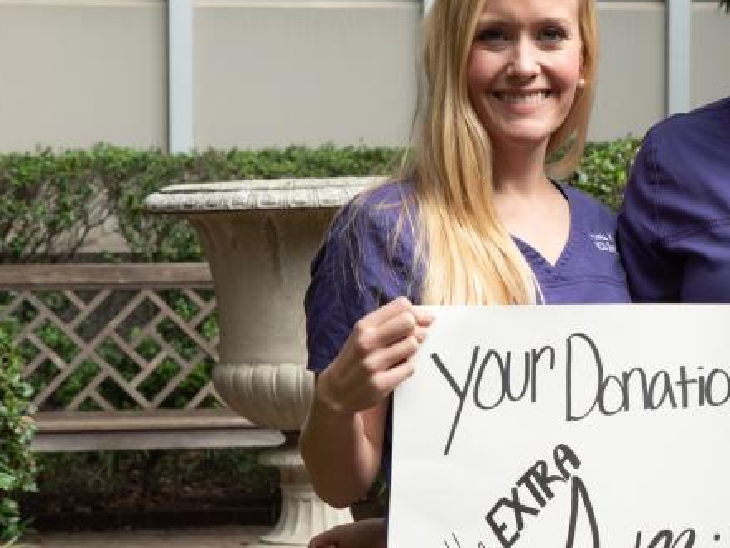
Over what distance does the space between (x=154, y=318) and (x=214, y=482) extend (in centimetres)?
94

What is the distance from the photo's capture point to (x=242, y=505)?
8.92 m

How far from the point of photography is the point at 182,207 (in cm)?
496

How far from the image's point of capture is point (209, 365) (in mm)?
8800

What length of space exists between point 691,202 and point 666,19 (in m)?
9.54

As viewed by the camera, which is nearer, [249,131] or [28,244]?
[28,244]

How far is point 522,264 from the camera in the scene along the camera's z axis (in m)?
2.45

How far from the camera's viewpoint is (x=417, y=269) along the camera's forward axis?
95.1 inches

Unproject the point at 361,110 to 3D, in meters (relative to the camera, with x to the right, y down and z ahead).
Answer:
(-0.02, -0.98, 11.47)

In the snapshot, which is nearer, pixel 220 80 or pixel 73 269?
pixel 73 269

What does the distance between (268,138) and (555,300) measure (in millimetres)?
9013

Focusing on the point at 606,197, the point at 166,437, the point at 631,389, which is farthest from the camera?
the point at 166,437

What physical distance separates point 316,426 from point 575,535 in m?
0.35

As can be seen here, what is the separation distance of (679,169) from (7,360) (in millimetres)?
3490

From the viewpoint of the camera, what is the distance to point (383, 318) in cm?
229

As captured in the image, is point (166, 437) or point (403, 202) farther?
point (166, 437)

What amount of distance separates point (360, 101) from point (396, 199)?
29.7 feet

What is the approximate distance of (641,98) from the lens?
11.7m

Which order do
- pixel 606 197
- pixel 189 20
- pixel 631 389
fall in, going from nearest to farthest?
1. pixel 631 389
2. pixel 606 197
3. pixel 189 20

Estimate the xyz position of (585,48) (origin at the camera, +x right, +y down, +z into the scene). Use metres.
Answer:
(0.30, -0.30, 2.56)

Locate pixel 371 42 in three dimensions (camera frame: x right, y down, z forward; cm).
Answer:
(4, -140, 1153)

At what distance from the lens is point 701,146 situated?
8.35 ft

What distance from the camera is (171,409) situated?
8.78 metres
